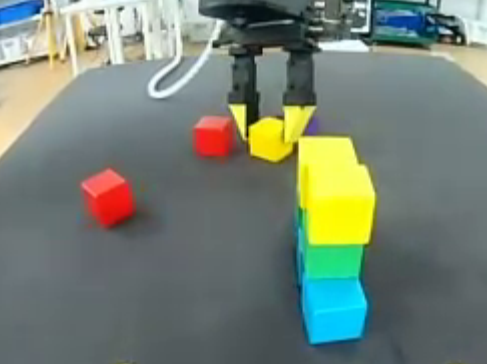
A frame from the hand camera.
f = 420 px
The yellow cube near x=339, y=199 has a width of 3 cm.
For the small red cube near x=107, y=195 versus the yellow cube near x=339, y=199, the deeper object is the small red cube.
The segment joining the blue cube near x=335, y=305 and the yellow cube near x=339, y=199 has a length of 6 cm.
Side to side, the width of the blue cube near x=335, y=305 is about 3 cm.
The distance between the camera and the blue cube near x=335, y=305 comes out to 22 cm.
